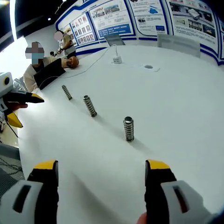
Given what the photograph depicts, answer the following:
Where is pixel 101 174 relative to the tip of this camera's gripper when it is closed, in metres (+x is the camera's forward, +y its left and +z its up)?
(0.017, 0.008, -0.039)

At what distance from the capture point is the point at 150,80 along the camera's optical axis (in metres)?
0.30

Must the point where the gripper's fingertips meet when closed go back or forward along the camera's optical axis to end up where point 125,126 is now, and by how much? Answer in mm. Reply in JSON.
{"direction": "forward", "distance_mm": 25}

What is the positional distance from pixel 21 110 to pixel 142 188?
67.3 cm

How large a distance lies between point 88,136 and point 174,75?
373 mm

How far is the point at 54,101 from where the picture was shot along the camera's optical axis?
13.55 inches

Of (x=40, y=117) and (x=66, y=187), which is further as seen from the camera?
(x=40, y=117)

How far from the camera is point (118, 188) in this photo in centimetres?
11.9

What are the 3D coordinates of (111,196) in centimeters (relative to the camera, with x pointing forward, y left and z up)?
(11.0, -0.3, -13.0)

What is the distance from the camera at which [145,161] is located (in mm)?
143

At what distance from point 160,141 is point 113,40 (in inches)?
81.83

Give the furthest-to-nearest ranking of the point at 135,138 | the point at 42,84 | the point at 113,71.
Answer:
the point at 42,84 > the point at 113,71 > the point at 135,138

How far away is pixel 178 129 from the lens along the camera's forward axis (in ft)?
0.55

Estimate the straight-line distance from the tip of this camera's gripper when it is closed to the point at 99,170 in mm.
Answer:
42

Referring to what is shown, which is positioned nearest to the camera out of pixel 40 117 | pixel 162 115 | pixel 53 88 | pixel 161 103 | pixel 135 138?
pixel 135 138

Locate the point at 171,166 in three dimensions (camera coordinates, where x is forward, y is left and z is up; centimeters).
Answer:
(12.3, -10.1, -8.9)

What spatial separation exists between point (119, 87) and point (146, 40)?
6.736ft

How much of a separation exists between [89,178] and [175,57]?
0.73 m

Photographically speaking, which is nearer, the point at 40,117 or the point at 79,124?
the point at 79,124

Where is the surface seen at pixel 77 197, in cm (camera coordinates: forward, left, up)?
(11.2, 5.5, -14.5)

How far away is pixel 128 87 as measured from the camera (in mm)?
300

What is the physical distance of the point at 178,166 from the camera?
119 millimetres

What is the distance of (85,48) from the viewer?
2.84 meters

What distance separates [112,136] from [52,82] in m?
0.56

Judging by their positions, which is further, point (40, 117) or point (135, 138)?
point (40, 117)

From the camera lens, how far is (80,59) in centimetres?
78.2

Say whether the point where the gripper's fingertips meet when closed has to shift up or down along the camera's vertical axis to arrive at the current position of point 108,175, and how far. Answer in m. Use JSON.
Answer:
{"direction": "down", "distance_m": 0.037}
